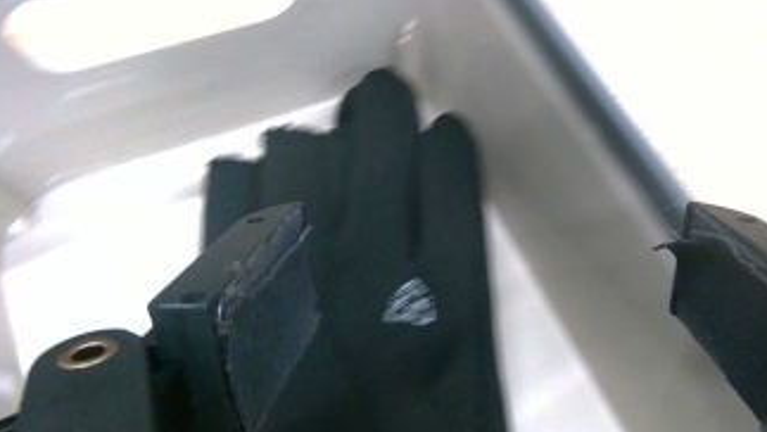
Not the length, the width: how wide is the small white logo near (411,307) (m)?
0.017 m
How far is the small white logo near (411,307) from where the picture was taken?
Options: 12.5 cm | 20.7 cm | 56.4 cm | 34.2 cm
20.7 cm
